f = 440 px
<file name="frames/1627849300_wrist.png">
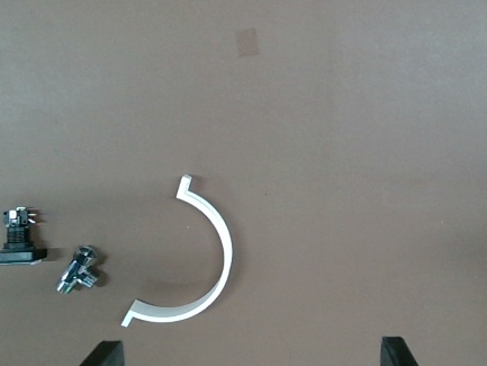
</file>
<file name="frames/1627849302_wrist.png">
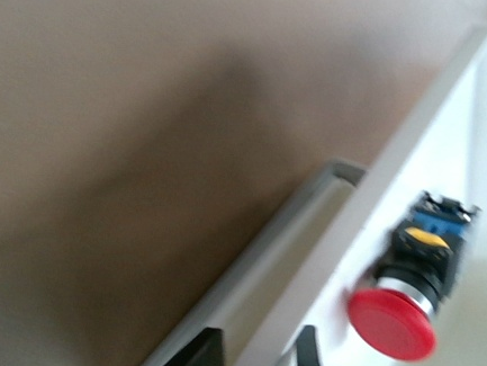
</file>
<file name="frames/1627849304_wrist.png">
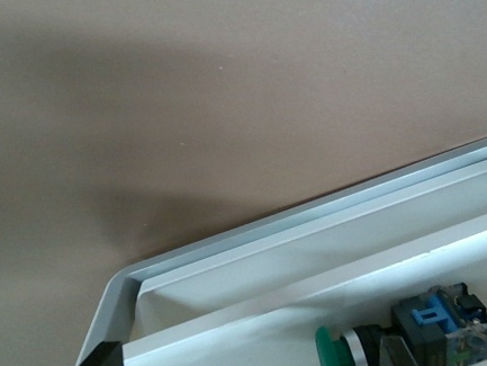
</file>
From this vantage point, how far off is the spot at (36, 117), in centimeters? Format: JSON {"estimate_cm": 25.3}
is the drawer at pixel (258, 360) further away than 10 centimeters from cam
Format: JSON {"estimate": true}
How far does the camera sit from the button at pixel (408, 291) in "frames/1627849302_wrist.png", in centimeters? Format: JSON {"estimate_cm": 18.0}
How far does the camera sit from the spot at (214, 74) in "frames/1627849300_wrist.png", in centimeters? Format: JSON {"estimate_cm": 50.4}
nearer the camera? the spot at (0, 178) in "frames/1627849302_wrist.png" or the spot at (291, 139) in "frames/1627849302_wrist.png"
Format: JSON {"estimate": "spot at (0, 178) in \"frames/1627849302_wrist.png\""}
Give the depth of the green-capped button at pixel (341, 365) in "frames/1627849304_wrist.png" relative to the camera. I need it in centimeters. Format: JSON {"estimate_cm": 18.5}
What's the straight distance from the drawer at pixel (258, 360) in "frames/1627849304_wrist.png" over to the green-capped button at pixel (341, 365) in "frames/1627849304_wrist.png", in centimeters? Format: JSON {"estimate_cm": 4.1}
